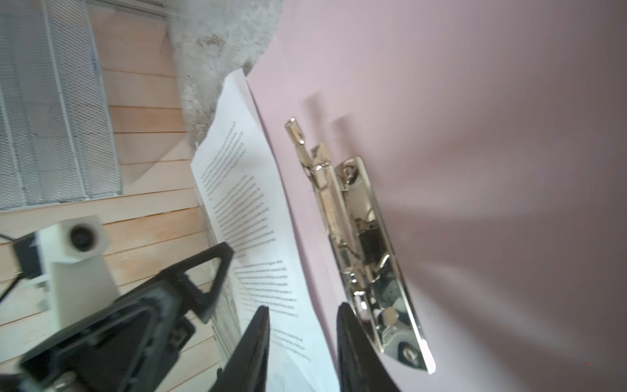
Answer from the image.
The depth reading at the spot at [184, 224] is 58.0 cm.
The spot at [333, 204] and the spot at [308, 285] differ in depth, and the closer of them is the spot at [333, 204].
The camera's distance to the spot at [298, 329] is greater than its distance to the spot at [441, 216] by 10.9 cm.
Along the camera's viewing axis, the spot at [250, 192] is 22.2 cm out.
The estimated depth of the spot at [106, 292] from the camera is 18.4 cm.
